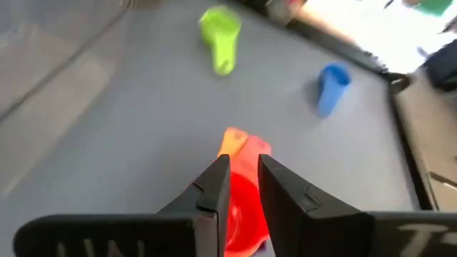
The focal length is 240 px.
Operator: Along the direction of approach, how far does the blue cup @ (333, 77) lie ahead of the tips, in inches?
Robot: 14.4
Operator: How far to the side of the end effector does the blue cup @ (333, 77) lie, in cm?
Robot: 19.8 right
